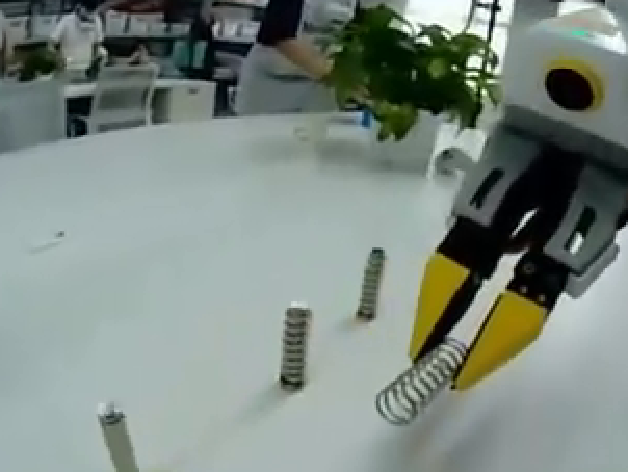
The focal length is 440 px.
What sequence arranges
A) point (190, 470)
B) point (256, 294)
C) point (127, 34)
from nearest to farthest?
point (190, 470) → point (256, 294) → point (127, 34)

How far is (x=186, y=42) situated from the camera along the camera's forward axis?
355.7 centimetres

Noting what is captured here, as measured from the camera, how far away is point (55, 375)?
24.4 centimetres

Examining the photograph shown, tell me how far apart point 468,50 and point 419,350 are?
0.766 m

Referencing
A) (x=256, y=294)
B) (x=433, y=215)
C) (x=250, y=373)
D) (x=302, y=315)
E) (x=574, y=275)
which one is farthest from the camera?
(x=433, y=215)

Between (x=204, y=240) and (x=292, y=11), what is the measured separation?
117.4 centimetres

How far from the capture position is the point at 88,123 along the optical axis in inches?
102.30

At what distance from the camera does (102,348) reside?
277 millimetres

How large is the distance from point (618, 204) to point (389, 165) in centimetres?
72.9

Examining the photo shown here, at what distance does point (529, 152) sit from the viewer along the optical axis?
0.199 metres

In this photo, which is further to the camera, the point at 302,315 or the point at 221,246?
the point at 221,246

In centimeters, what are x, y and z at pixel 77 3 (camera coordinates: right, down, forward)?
(-284.6, -271.1, 405.2)

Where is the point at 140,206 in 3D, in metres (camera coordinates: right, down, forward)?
(-0.227, -0.042, 0.542)

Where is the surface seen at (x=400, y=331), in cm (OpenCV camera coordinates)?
(6.6, 7.3, 32.8)

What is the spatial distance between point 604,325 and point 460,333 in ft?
0.539

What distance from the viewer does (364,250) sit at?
468 mm

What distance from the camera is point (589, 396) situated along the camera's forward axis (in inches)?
10.07

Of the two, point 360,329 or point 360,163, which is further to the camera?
point 360,163

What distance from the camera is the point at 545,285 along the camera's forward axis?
0.545 ft

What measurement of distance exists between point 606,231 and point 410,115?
2.217ft

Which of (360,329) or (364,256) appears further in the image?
(364,256)

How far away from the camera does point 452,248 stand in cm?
19.1

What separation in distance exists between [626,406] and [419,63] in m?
0.706
